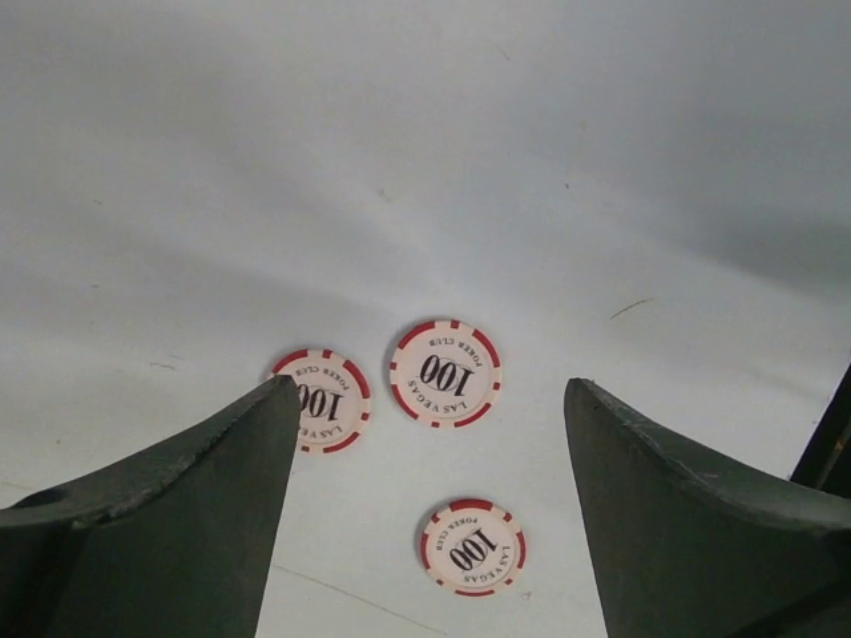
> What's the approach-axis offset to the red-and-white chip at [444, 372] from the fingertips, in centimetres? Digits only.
3.6
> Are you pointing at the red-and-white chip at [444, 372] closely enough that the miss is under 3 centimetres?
No.
